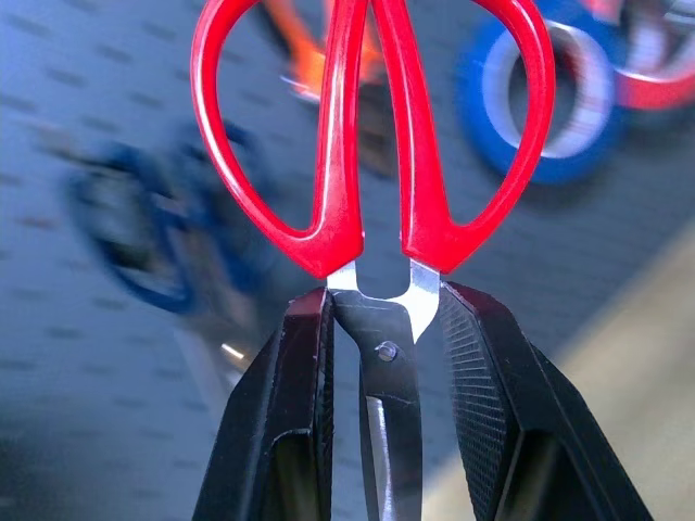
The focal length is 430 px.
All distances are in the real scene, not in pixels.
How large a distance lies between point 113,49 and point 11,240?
0.359 ft

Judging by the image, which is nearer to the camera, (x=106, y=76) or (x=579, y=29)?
(x=106, y=76)

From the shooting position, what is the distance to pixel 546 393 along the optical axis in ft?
0.215

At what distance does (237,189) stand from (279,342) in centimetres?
4.5

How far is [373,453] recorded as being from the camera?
9.6cm

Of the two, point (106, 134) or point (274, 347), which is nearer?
point (274, 347)

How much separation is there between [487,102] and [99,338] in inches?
10.59

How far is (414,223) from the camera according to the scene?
0.324 ft

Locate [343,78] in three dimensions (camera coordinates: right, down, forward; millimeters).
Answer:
(-1, -42, 98)

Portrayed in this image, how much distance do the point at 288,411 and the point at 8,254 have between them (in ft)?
0.723

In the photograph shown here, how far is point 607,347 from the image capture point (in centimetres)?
31.5

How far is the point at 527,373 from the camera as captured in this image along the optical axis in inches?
2.69

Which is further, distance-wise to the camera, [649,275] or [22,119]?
[649,275]

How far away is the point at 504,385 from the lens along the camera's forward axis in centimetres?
6.6

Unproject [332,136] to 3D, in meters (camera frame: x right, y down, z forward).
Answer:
(-0.003, -0.029, 0.098)

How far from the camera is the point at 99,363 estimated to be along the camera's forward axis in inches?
9.27

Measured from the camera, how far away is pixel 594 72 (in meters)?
0.289

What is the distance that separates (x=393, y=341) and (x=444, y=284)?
0.018 metres

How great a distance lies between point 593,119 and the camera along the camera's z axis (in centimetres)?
30.1

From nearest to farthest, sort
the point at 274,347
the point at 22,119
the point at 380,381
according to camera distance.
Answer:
the point at 274,347 → the point at 380,381 → the point at 22,119

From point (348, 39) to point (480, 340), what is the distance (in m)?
0.074

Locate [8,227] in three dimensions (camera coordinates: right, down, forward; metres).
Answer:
(-0.169, -0.017, 0.210)

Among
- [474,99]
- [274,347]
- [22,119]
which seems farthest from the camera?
[474,99]
